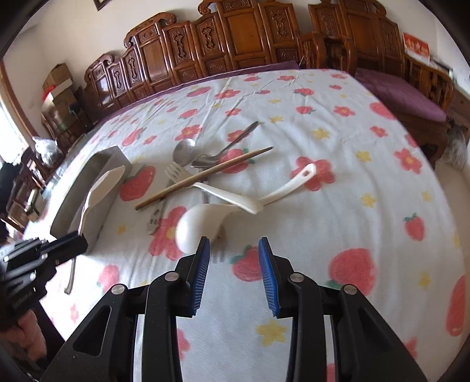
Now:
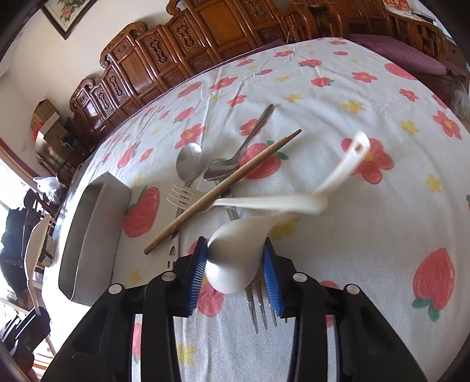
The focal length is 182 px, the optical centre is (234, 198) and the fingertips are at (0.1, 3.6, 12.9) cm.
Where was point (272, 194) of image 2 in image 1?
[233, 190]
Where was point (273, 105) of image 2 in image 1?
[258, 122]
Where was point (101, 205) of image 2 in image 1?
[107, 171]
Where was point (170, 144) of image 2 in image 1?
[172, 135]
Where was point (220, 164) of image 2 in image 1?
[205, 158]
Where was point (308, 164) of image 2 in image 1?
[268, 171]
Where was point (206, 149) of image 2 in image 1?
[198, 145]
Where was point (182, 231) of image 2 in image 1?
[168, 198]
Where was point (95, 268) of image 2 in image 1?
[90, 219]
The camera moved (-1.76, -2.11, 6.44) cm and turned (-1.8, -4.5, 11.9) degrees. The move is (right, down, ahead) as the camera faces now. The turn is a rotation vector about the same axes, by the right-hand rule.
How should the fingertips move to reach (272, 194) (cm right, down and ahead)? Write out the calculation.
Match in image 1: (233, 190)
Lens distortion: small
With the camera's turn undone = (233, 190) rotated by (1.8, 4.5, -11.9) degrees = (245, 183)
Shift in x = 245 − 272 = -27 px
Pixels from centre = 245 − 234 = 11 px
Depth = (focal length × move right − pixels from centre × move ahead) / shift = (182 × (-1.76) − 11 × 6.44) / (-27) = (-320.32 − 70.84) / (-27) = -391.16 / (-27) = 14.5 cm
Right of the camera = (x − centre x) × depth / focal length = (272 − 234) × 14.5 / 182 = 3.0 cm
Down from the camera = (y − centre y) × depth / focal length = (194 − 198) × 14.5 / 182 = -0.3 cm
Offset = (right, down, depth) − fingertips = (3.0, -0.3, 14.5) − (0.1, 3.6, 12.9) = (2.9, -3.9, 1.6) cm
Between the fingers? no
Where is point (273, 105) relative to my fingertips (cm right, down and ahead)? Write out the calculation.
Match in image 1: (258, 122)
Lens distortion: too large to triangulate
Depth ≈ 22.0 cm
Right of the camera ≈ 5.4 cm
Down from the camera ≈ -12.7 cm
Offset = (right, down, depth) − fingertips = (5.4, -12.7, 22.0) − (0.1, 3.6, 12.9) = (5.3, -16.3, 9.1) cm
Between the fingers? no
